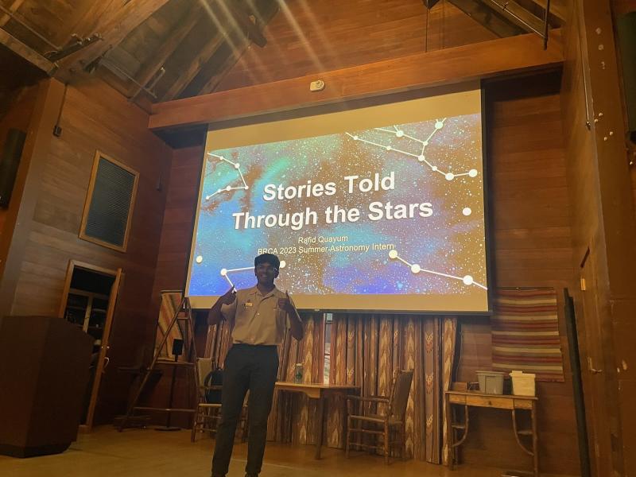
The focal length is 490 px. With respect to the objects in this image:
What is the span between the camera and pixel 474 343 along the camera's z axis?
4508mm

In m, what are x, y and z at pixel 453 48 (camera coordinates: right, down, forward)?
(1.38, -1.92, 4.95)

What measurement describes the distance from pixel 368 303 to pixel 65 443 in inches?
107

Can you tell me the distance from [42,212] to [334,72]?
10.9 feet

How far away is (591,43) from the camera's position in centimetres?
315

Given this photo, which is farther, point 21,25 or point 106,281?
point 106,281

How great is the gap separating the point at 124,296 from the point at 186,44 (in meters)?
3.26

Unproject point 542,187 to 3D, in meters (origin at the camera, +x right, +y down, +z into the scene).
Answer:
(2.15, -0.49, 4.67)

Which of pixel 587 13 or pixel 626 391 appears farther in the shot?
pixel 587 13

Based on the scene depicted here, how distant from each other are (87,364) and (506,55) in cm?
465

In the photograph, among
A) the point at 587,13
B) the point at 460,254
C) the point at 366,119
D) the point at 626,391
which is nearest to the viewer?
the point at 626,391

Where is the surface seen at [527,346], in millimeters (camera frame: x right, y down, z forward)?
(1847, 950, 4297)

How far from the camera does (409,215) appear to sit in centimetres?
471

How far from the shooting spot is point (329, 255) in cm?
489

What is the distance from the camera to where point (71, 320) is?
5.60m

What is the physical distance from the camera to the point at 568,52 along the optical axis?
13.7 ft

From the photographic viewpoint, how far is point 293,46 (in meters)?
6.30

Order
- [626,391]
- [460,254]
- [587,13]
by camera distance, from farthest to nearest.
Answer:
[460,254]
[587,13]
[626,391]

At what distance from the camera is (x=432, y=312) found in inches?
173

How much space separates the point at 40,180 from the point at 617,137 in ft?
15.7

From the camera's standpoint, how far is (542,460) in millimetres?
4070

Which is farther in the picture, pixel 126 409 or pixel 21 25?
pixel 126 409

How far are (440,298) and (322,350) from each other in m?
1.32
